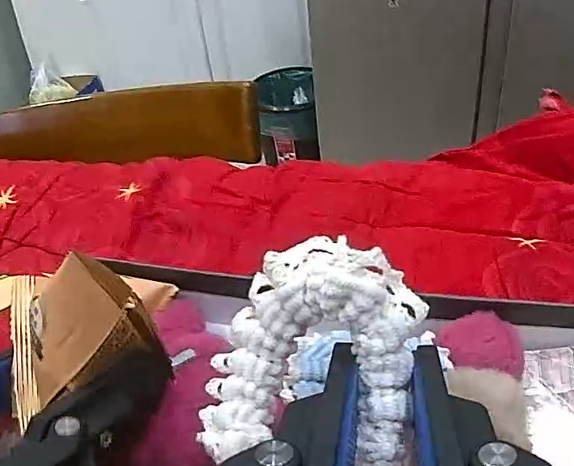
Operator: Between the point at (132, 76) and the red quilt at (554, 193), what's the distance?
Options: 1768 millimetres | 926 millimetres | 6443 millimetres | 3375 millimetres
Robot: 1768 millimetres
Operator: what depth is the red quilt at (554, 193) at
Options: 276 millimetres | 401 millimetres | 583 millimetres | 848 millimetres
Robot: 276 millimetres
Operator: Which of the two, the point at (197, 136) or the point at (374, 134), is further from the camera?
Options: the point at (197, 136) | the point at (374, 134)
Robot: the point at (374, 134)
